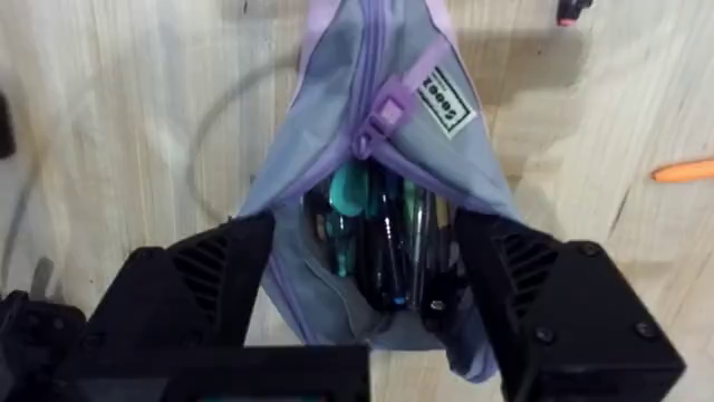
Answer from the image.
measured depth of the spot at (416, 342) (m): 0.240
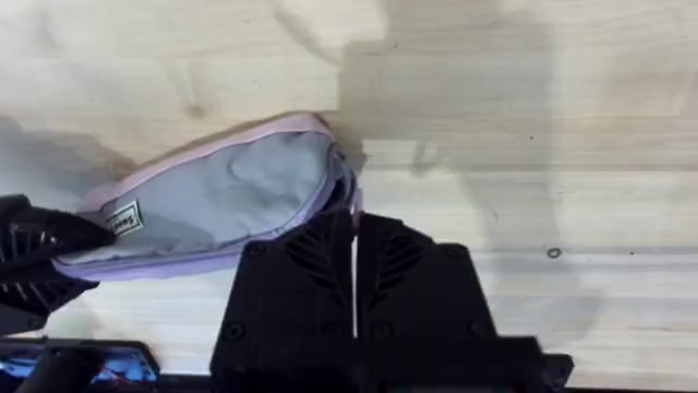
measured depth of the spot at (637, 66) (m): 0.259
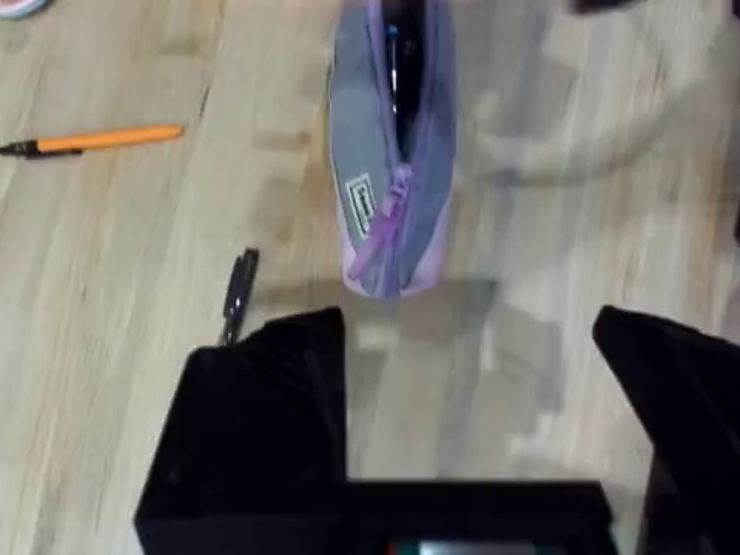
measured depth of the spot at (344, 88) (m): 0.374
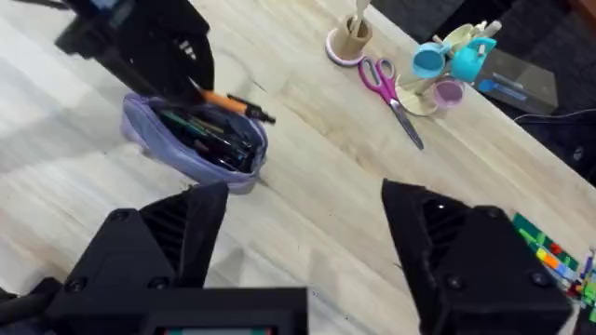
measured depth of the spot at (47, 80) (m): 0.510
